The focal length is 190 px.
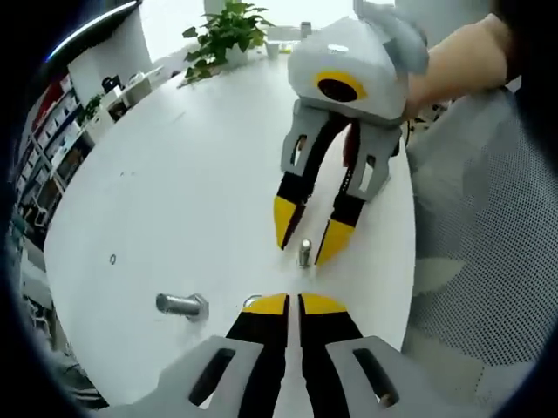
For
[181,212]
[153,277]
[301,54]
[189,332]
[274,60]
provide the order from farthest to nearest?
1. [274,60]
2. [181,212]
3. [153,277]
4. [189,332]
5. [301,54]

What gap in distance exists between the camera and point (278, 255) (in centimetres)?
20.4

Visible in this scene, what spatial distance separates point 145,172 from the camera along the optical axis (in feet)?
0.944

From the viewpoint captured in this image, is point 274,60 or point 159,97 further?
point 274,60

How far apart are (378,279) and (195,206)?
0.848 ft

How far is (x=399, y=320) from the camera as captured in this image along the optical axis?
15.6cm

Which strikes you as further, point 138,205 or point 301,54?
point 138,205

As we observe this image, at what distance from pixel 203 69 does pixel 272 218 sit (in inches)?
28.35

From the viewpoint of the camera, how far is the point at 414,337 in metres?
0.147

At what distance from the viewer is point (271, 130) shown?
0.321 meters

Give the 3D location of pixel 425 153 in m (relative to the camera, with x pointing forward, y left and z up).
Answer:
(0.250, -0.236, 0.103)

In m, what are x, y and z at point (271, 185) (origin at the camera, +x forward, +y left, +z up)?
(0.253, 0.027, 0.036)

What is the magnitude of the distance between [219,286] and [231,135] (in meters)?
0.270

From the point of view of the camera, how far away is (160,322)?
0.511ft

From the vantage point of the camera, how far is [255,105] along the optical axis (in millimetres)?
380

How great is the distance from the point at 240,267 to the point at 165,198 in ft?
0.587

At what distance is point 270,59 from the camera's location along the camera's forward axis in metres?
0.670

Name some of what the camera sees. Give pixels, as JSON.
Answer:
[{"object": "potted green plant", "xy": [225, 35]}]
